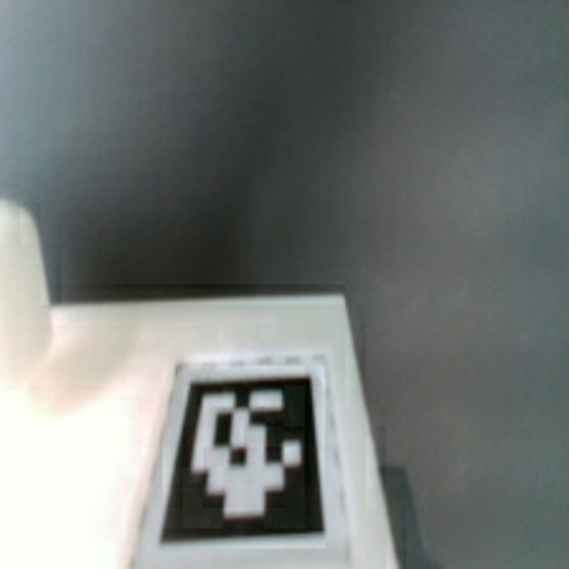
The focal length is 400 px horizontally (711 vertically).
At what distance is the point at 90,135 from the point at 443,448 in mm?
131

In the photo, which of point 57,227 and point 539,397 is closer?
point 57,227

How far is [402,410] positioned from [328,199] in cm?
5.3

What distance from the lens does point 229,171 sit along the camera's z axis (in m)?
0.12

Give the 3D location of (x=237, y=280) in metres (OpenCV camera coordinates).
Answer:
(-0.016, 0.000, 0.126)

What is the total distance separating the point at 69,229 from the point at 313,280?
0.07m

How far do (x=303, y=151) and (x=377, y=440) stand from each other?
66mm

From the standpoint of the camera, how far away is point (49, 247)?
4.63 inches

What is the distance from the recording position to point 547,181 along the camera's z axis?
0.421 ft

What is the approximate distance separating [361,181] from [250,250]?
3.6cm

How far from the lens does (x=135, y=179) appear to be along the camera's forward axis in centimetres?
11.5

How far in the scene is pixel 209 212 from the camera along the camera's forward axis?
0.393ft

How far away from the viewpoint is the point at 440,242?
13.0 centimetres

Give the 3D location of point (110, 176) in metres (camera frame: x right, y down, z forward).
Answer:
(-0.051, -0.017, 0.115)

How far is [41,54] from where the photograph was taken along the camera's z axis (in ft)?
0.35

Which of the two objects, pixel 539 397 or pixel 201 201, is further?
pixel 539 397

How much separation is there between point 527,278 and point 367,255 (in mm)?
56

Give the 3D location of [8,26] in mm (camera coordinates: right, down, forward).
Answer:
(-72, -37, 103)

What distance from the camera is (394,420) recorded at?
0.470 ft

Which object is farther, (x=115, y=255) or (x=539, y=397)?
(x=539, y=397)

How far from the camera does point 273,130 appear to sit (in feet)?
0.38
